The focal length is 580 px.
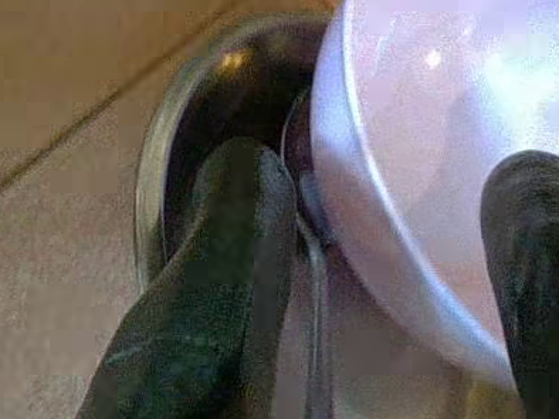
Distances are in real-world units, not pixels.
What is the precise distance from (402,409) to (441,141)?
93 mm

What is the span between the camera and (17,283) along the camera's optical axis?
0.130m

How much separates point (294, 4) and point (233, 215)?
0.167m

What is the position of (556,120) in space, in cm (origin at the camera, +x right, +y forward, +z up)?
(10.6, 20.5, 3.4)

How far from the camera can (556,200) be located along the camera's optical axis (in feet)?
0.274

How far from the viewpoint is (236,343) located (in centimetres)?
6.2

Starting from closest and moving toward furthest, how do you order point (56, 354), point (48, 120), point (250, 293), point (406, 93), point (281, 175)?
point (250, 293)
point (281, 175)
point (56, 354)
point (48, 120)
point (406, 93)

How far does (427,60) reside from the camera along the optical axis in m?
0.202

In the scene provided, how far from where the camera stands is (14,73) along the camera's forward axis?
0.153 m

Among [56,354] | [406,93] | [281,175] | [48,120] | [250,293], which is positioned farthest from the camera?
[406,93]

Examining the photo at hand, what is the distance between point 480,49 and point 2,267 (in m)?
0.169

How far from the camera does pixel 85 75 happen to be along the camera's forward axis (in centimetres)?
16.4

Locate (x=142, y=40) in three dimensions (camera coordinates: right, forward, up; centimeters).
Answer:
(-4.2, 17.9, 5.2)

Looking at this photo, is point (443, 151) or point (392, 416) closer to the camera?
point (392, 416)

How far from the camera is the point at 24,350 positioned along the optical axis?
0.411 ft

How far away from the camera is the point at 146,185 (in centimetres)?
14.4

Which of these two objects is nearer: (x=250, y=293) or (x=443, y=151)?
(x=250, y=293)

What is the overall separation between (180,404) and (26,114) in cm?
11.5

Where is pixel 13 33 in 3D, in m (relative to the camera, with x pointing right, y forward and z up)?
(-0.071, 0.159, 0.047)

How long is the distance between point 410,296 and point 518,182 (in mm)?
36

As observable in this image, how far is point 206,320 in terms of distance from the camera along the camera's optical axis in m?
0.063

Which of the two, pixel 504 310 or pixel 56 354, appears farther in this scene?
pixel 56 354

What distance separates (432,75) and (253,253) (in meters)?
0.153
